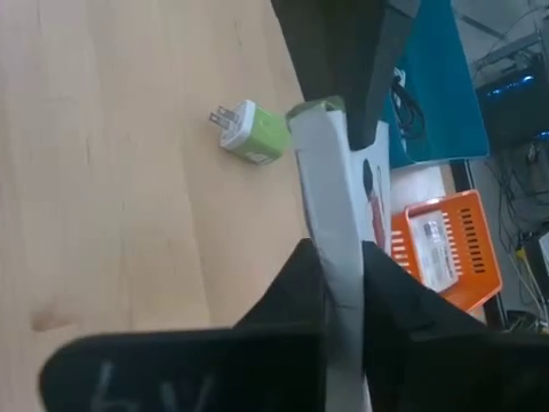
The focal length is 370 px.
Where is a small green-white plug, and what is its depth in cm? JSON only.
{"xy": [244, 129], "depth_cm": 25.6}
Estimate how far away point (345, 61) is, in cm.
9.4
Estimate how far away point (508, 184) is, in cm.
290.6
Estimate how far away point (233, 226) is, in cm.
27.2
